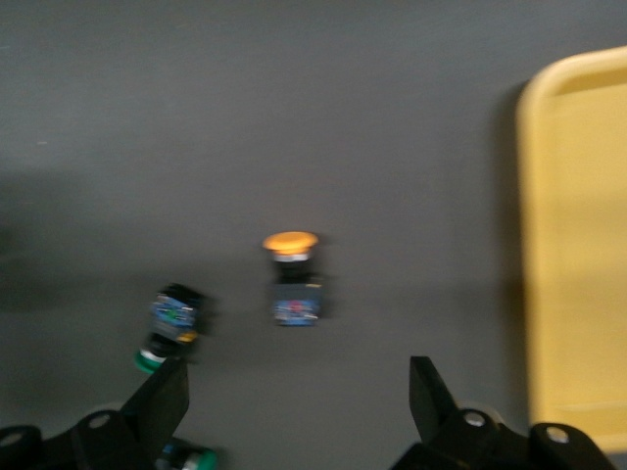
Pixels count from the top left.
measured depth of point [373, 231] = 13.3 inches.
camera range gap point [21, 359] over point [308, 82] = 3.3 inches.
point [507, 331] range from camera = 13.6 inches.
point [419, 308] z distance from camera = 13.7 inches.
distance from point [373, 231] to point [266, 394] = 7.8 inches.
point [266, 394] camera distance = 15.1 inches.
